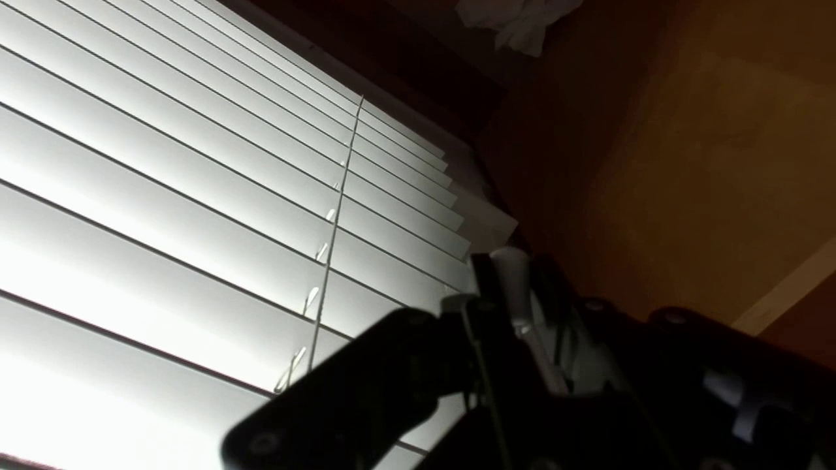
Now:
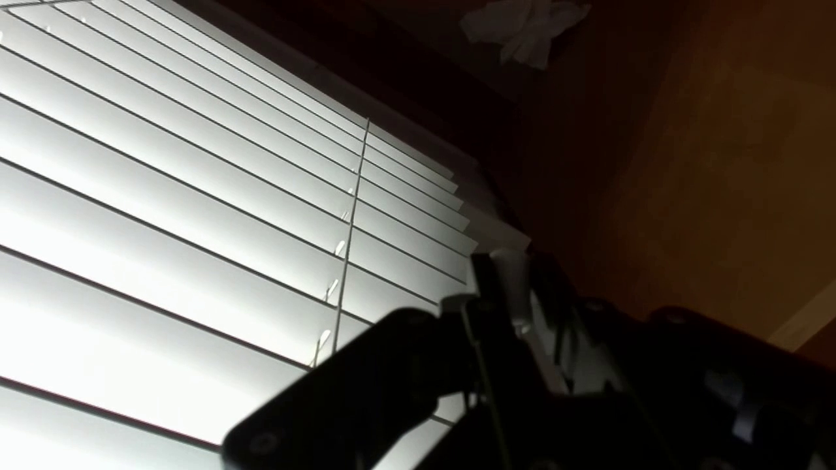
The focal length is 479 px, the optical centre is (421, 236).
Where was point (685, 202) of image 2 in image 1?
[667, 189]
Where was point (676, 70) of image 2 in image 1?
[665, 61]
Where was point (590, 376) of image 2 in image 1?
on the gripper
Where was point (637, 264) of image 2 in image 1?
[619, 248]
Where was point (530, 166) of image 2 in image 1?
[521, 153]
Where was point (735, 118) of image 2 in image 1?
[719, 108]
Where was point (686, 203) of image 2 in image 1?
[668, 190]
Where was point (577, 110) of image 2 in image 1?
[568, 98]
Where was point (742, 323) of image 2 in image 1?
[715, 304]
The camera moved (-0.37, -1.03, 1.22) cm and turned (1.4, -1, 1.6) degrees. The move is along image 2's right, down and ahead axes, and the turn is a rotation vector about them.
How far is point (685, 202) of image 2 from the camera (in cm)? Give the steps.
Same point in image 1: (667, 189)
Lens distortion: small
Without the rotation = (667, 189) rotated by (-1.4, 1, -1.6) degrees = (676, 193)
Parallax in x = 676 − 685 = -9 px, too small to triangulate
Depth by eye ≈ 52.6 cm
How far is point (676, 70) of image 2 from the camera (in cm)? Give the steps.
Same point in image 1: (665, 61)
Lens distortion: small
Without the rotation = (665, 61) rotated by (-1.4, 1, -1.6) degrees = (669, 66)
Parallax in x = 669 − 676 = -7 px, too small to triangulate
Depth by eye ≈ 62.5 cm
